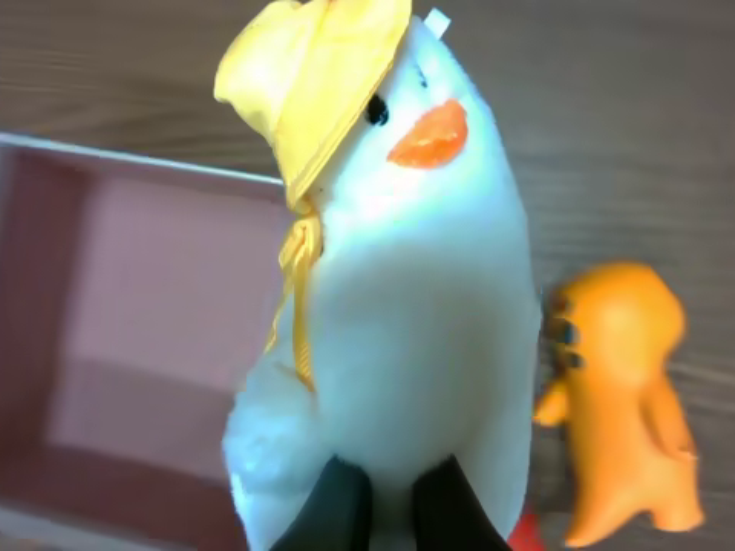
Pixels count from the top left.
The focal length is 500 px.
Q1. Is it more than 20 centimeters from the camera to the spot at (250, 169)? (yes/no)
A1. yes

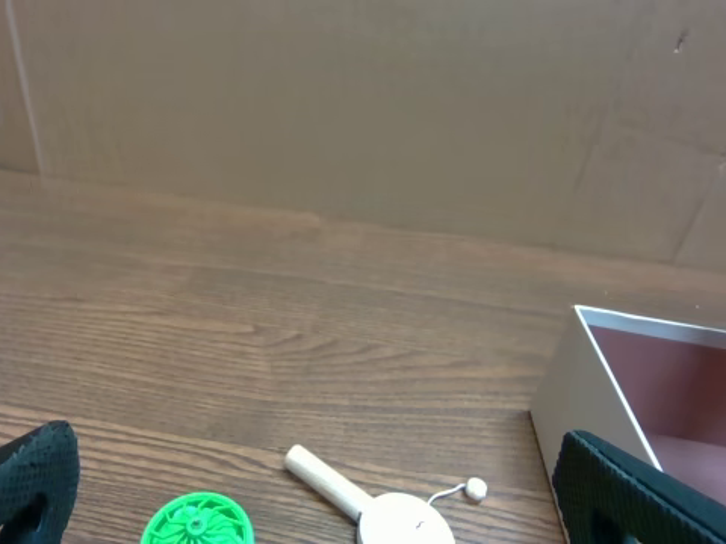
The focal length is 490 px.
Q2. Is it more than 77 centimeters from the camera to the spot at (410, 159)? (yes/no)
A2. no

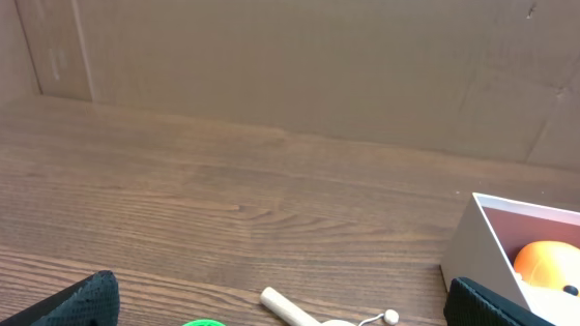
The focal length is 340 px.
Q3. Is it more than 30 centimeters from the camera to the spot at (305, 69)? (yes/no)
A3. yes

